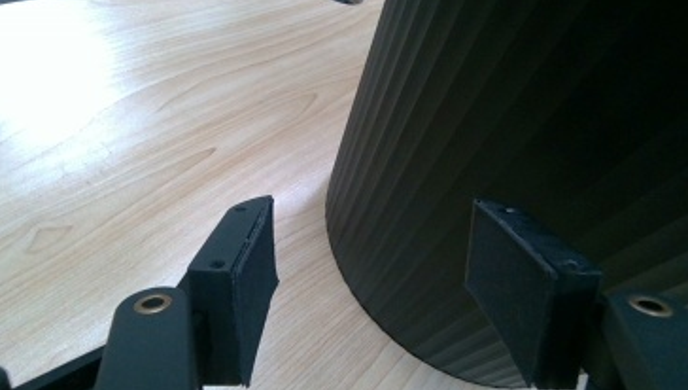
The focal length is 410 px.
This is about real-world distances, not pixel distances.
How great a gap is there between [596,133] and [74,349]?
0.211 m

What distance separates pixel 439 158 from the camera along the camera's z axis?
5.69 inches

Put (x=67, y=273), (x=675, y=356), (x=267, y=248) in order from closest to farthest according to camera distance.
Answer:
1. (x=675, y=356)
2. (x=267, y=248)
3. (x=67, y=273)

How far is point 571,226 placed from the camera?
0.340ft

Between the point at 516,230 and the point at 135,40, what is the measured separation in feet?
1.021

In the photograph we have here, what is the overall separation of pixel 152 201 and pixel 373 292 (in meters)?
0.131

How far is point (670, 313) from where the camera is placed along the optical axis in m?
0.064

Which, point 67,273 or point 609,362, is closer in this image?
point 609,362

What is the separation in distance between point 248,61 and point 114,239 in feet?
0.580

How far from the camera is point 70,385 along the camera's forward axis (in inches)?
2.42

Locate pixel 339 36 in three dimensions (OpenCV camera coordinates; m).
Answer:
(-0.004, -0.145, 0.379)

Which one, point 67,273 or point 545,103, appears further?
point 67,273

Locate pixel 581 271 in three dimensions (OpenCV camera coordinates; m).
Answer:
(0.041, 0.013, 0.070)

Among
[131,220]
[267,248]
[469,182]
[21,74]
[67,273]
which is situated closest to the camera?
[267,248]

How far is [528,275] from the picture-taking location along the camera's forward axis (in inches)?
3.08

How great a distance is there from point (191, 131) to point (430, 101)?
0.578ft

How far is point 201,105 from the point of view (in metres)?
0.280

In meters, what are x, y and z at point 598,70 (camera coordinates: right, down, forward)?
(0.062, -0.030, 0.102)

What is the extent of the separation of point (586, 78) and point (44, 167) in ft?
0.829

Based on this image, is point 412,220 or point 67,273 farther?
point 67,273

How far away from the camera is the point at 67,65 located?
0.268m

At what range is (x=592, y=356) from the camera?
0.070 metres

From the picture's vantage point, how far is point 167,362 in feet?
0.179
